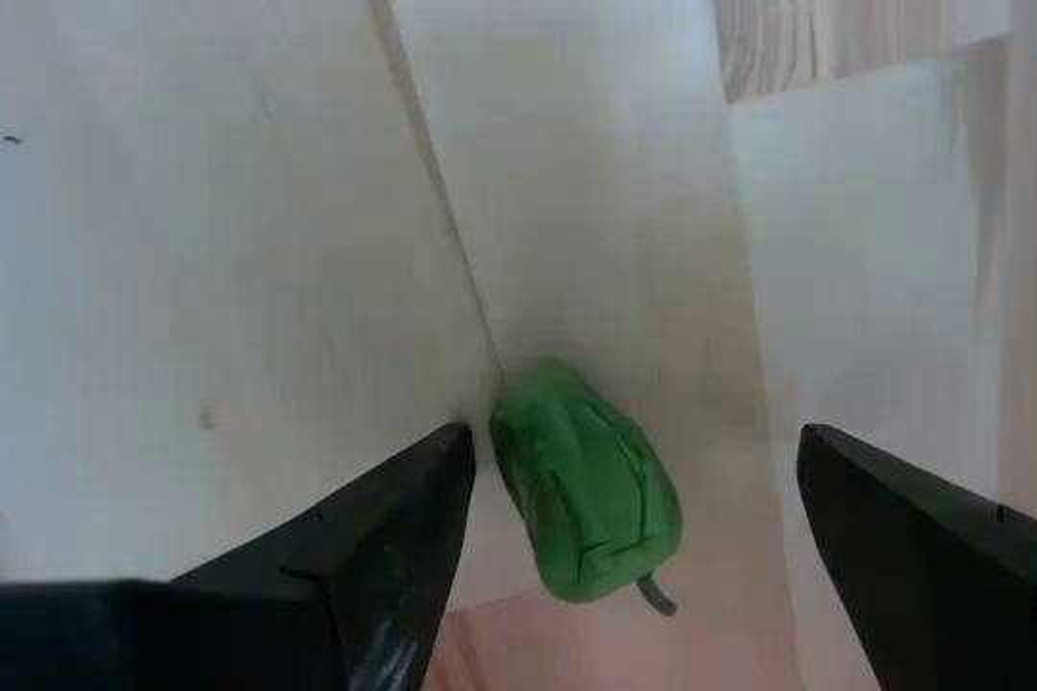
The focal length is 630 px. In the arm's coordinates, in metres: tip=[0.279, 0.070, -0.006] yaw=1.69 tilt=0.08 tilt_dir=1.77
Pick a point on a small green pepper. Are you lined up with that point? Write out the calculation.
Small green pepper: pixel (584, 494)
Going straight down, the gripper lands at: (635, 455)
Offset right in the image ≈ -0.011 m
Offset up in the image ≈ 0.001 m
Image right, in the arm's axes = (cos(yaw), sin(yaw)) = (cos(1.69), sin(1.69)) = (-0.119, 0.993)
Image up, in the arm's axes = (-sin(yaw), cos(yaw)) = (-0.993, -0.119)
Move = offset right × image right + offset up × image up = -0.011 × (-0.119, 0.993) + 0.001 × (-0.993, -0.119) = (0.000, -0.011) m
New position = tip + move = (0.279, 0.070) + (0.000, -0.011) = (0.279, 0.059) m
Length of the move = √(0.000² + (-0.011)²) = 0.011 m
Lined up (within 0.02 m)? 0.011 < 0.02, so yes
